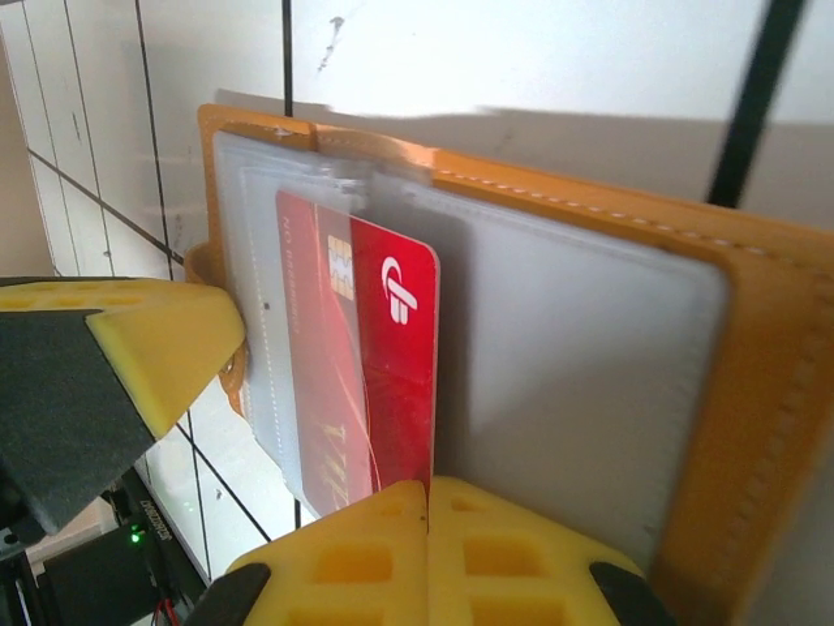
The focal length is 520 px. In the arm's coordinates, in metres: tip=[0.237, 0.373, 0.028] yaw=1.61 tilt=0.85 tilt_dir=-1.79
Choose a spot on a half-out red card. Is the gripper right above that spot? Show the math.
Half-out red card: pixel (378, 377)
Where the gripper would land: (465, 486)
Error right in the image: about -0.012 m
Error up in the image: about 0.022 m
Image right, in the arm's axes = (cos(yaw), sin(yaw)) = (cos(1.61), sin(1.61)) = (-0.039, 0.999)
Image up, in the arm's axes = (-sin(yaw), cos(yaw)) = (-0.999, -0.039)
Move = error right * image right + error up * image up = -0.012 * (-0.039, 0.999) + 0.022 * (-0.999, -0.039) = (-0.022, -0.013) m
New position = tip + move = (0.237, 0.373) + (-0.022, -0.013) = (0.215, 0.360) m
Distance to move = sqrt((-0.022)^2 + (-0.013)^2) = 0.026 m
Lined up (within 0.02 m)? 0.026 >= 0.02, so no
